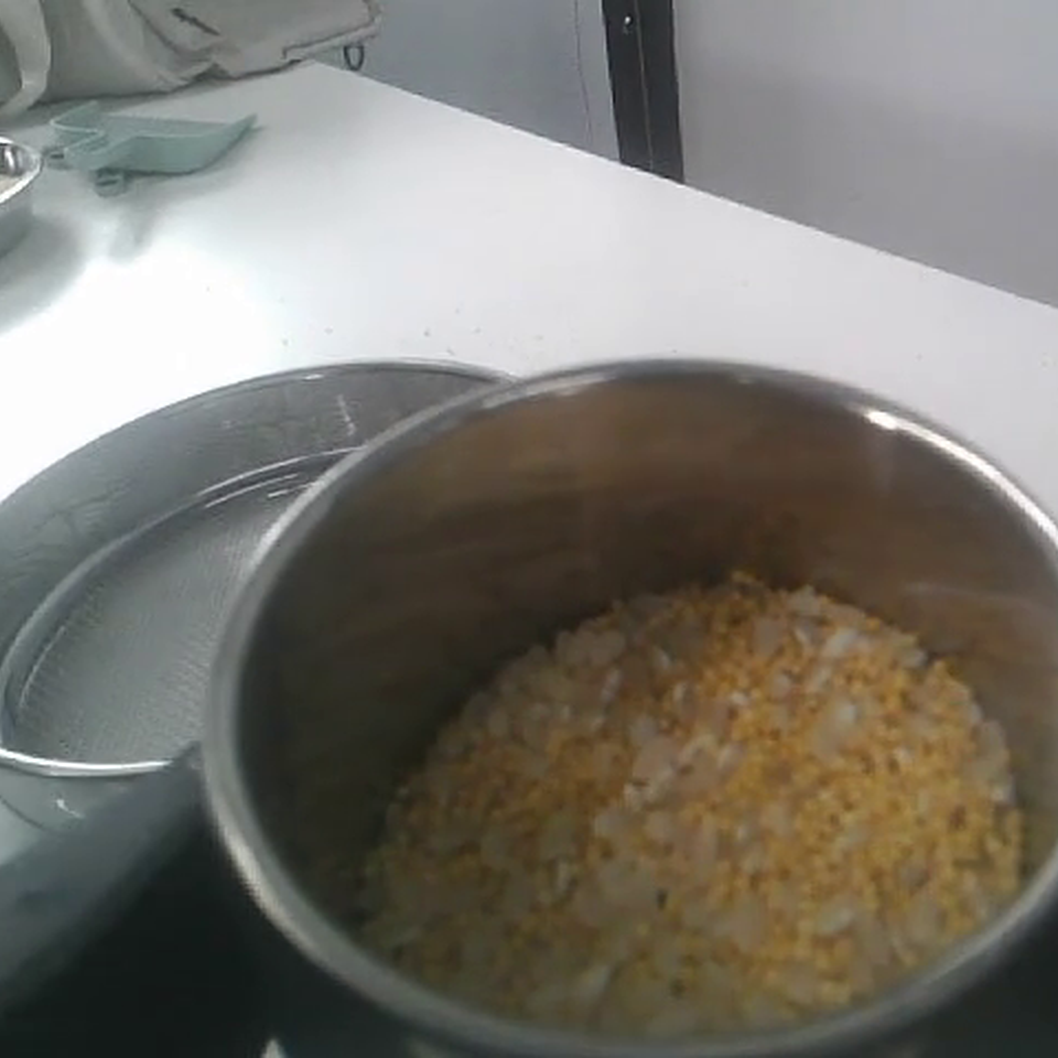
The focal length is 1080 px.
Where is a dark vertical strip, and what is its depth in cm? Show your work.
Location: (649, 109)
Endpoints: (614, 92), (678, 88)
Apparent span = √((678 − 614)² + (92 − 88)²) = 64 px
Physical span ≈ 7.1 cm
Depth = focal length × physical span ÷ apparent span = 1080 × 7.1 ÷ 64 = 119.8 cm
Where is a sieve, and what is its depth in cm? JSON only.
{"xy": [115, 560], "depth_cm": 40.5}
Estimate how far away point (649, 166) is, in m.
1.24
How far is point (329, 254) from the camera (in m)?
0.65
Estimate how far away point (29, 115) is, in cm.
89.2
